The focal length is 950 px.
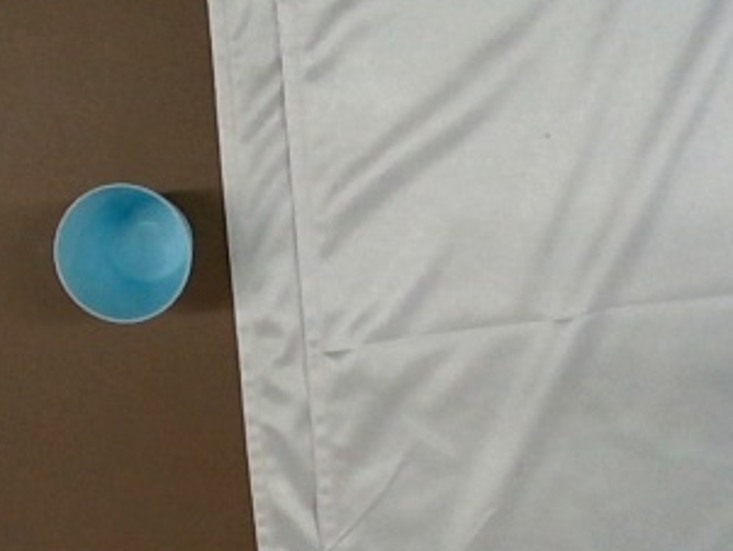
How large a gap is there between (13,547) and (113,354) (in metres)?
0.153

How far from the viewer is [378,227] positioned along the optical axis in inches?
23.61

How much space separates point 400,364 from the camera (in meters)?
0.611

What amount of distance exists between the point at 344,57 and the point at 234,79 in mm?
69

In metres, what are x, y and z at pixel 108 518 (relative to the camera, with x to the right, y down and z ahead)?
(-0.174, 0.163, 0.616)

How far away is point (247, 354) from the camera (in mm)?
606

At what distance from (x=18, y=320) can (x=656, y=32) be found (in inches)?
17.21

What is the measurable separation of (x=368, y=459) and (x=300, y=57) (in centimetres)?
26.0

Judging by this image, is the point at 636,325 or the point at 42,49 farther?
the point at 636,325

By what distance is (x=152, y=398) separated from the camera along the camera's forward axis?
23.90 inches

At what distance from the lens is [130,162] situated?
588mm

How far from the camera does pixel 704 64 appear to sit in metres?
0.597

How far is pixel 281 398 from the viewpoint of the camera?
24.03 inches

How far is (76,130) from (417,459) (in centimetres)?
30.4

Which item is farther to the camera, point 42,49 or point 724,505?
point 724,505

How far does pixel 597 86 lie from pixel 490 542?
0.985 ft

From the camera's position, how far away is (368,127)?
59.2cm

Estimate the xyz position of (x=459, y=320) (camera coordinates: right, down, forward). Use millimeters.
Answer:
(58, 29, 610)

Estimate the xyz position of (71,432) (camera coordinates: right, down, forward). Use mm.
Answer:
(-195, 104, 607)

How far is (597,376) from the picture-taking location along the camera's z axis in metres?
0.619
